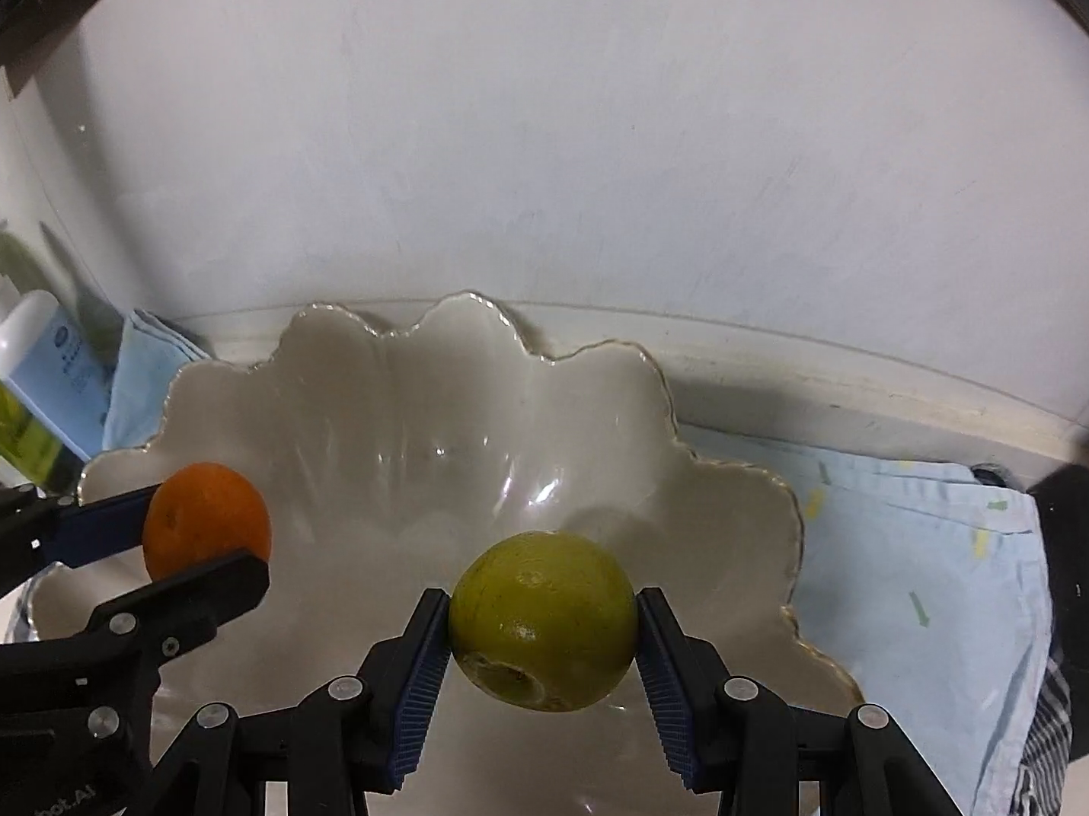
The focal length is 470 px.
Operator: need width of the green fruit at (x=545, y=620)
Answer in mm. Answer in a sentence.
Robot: The true width of the green fruit at (x=545, y=620) is 44 millimeters.
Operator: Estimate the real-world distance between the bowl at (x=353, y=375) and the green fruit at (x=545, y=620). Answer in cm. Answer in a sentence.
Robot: distance from the bowl at (x=353, y=375) to the green fruit at (x=545, y=620) is roughly 12.5 centimeters
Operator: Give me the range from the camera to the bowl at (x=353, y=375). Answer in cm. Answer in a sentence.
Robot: Along the camera's viewing axis, the bowl at (x=353, y=375) is 17.0 centimeters out.
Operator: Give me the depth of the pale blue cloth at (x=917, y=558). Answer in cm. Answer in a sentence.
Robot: In camera coordinates, the pale blue cloth at (x=917, y=558) has a depth of 15.5 centimeters.
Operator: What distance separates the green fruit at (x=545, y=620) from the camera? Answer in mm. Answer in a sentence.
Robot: From the lens, the green fruit at (x=545, y=620) is about 97 millimeters away.
